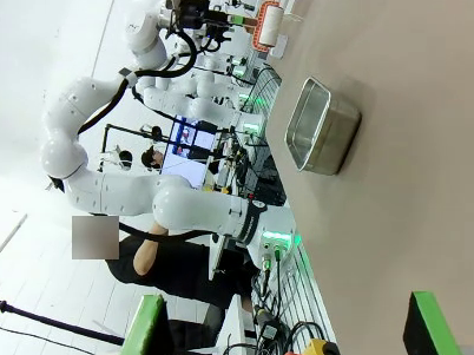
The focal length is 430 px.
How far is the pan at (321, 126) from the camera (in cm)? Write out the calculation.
Actual span ~ 12.2 cm
Opposite edges: (306, 172), (336, 92)
Apparent span = sqrt((336 - 306)**2 + (172 - 92)**2) = 85 px
Distance = focal length * actual span / apparent span = 430 * 12.2 / 85 = 61.7 cm
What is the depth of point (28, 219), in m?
3.917
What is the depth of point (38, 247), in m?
3.667
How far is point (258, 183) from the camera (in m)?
2.297
